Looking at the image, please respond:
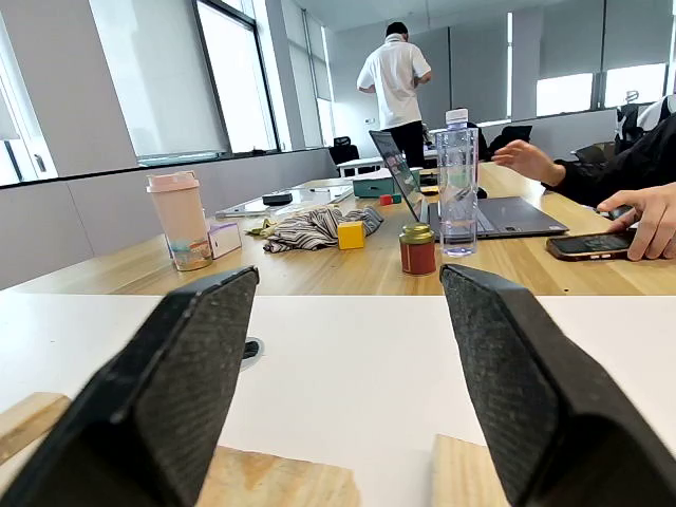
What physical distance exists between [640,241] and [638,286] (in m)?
0.095

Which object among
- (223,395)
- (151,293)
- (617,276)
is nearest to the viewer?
(223,395)

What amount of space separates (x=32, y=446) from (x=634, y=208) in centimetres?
69.2

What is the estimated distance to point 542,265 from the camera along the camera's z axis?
0.440m

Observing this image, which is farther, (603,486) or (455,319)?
(455,319)

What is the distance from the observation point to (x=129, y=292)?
0.543m

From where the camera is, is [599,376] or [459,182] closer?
[599,376]

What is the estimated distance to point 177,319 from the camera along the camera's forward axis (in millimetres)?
63

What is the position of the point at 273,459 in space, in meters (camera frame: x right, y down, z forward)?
(-0.038, 0.105, 0.174)

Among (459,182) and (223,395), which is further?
(459,182)

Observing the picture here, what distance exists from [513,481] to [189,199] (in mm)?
644

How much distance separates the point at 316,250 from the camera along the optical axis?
64.6 centimetres

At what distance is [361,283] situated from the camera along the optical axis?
467 mm

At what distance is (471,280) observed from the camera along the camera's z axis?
81 mm

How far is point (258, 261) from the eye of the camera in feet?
2.029

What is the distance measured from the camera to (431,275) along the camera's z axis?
18.23 inches

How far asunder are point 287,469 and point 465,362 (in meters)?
0.129

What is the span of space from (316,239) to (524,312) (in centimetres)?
59.3

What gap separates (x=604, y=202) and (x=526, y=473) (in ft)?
1.805

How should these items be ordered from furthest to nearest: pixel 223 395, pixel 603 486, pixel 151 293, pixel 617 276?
pixel 151 293, pixel 617 276, pixel 223 395, pixel 603 486

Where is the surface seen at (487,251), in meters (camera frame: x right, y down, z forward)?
(0.234, -0.023, 0.519)

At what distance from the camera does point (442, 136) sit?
1.541 ft

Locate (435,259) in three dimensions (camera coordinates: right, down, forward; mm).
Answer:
(149, -11, 514)
